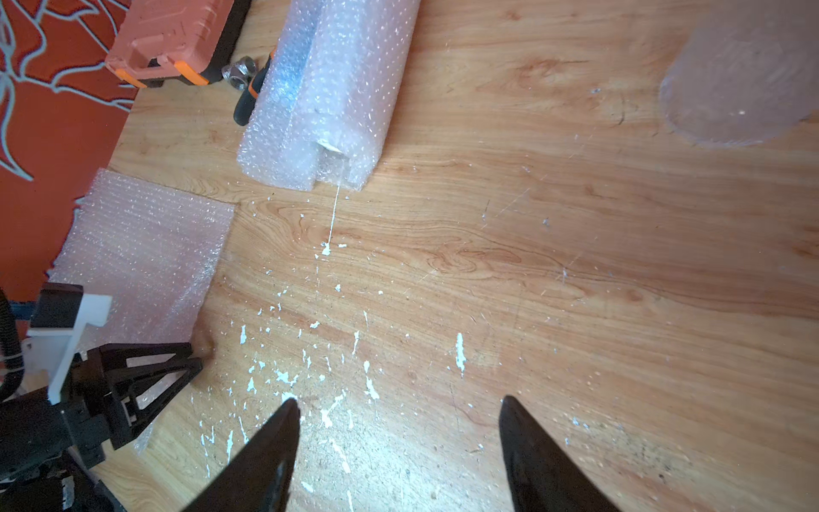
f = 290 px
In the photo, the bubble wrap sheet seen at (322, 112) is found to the left of the gripper.
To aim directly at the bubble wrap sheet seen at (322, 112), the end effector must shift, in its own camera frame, up.
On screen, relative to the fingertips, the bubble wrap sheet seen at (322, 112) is higher.
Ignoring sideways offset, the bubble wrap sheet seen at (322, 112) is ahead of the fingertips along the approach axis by 8.3 inches.
